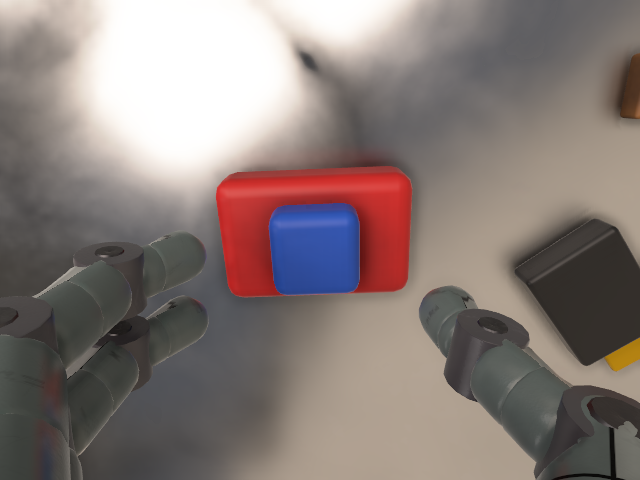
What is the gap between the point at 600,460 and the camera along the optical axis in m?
0.063

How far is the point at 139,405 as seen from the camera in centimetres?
24.8

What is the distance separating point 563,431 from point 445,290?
0.053m

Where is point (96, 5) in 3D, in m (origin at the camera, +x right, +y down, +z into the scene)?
(-0.098, -0.103, 0.169)

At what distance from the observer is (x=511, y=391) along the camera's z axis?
8.6cm

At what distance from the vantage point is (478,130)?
7.38 inches

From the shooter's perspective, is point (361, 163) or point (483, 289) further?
point (483, 289)

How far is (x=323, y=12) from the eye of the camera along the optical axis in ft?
0.557

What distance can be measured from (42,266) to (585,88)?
0.293 m

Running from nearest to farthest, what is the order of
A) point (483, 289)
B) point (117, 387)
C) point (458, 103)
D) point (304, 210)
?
1. point (117, 387)
2. point (304, 210)
3. point (458, 103)
4. point (483, 289)

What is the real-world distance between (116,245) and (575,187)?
21.0cm

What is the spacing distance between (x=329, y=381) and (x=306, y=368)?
1.7 centimetres

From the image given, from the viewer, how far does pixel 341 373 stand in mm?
239

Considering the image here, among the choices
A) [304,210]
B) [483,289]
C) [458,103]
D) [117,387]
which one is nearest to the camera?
[117,387]

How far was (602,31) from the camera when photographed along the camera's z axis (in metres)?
0.172

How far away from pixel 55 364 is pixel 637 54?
0.239 meters

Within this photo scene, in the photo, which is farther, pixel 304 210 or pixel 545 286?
pixel 545 286

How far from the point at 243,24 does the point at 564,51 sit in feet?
0.479

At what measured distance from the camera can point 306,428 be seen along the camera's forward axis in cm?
25.5

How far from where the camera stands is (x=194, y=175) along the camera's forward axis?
195 millimetres

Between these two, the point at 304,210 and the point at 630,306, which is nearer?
the point at 304,210

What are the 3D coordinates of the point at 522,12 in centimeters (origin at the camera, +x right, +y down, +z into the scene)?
(8.9, -10.0, 17.0)

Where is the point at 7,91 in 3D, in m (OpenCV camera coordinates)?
(-0.147, -0.070, 0.181)
